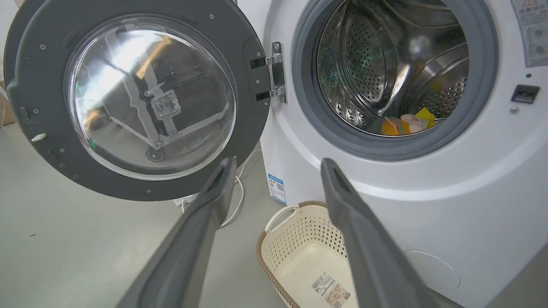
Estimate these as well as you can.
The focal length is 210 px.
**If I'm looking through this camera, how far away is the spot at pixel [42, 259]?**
0.706 meters

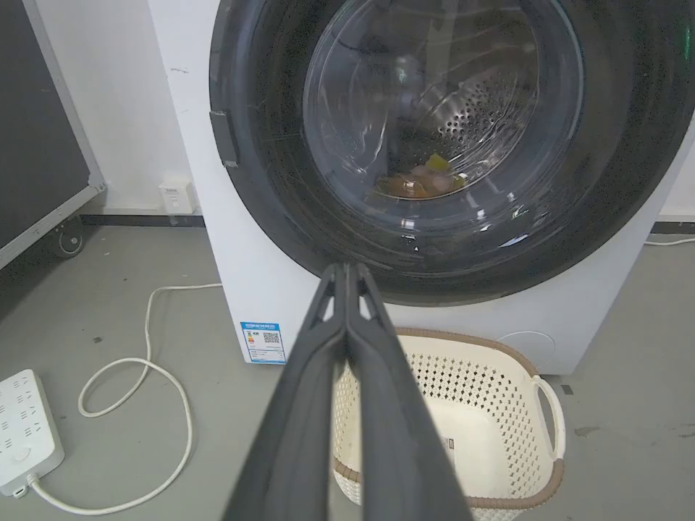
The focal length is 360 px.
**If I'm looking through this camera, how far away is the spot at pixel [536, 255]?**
0.441 meters

